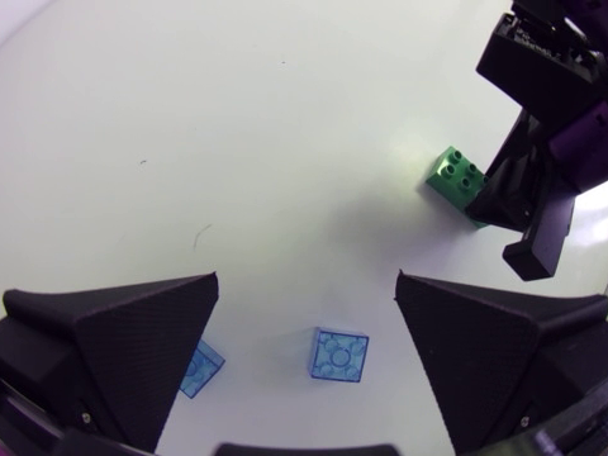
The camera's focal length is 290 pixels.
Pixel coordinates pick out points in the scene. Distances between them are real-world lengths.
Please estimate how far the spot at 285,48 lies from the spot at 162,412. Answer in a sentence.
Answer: The distance separating the spot at 285,48 and the spot at 162,412 is roughly 27.2 cm.
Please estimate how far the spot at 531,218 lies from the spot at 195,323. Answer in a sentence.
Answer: The distance separating the spot at 531,218 and the spot at 195,323 is roughly 16.1 cm.
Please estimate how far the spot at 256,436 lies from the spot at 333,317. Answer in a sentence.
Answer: The distance separating the spot at 256,436 and the spot at 333,317 is roughly 10.5 cm.
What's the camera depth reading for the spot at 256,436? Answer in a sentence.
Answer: From where the picture was taken, the spot at 256,436 is about 16.2 cm away.
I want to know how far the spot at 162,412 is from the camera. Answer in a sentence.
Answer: From the viewpoint of this photo, the spot at 162,412 is 6.6 cm away.
